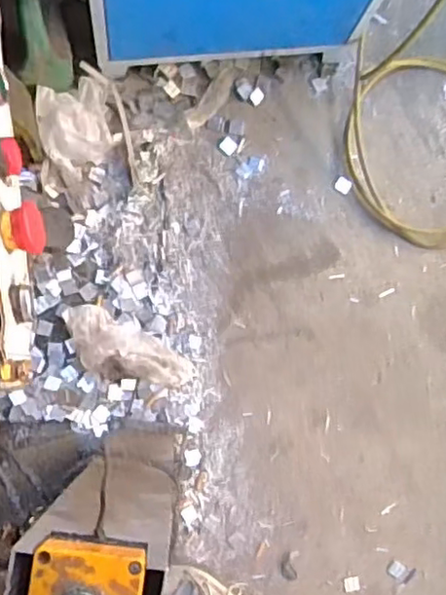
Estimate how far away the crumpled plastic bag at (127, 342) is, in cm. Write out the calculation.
Endpoints: (63, 315), (189, 383)
True size: about 26.3 cm
Size in the image = sqrt((189 - 63)^2 + (383 - 315)^2) = 143 px
Focal length: about 630 px
Distance = focal length * true size / size in the image = 630 * 26.3 / 143 = 115.9 cm
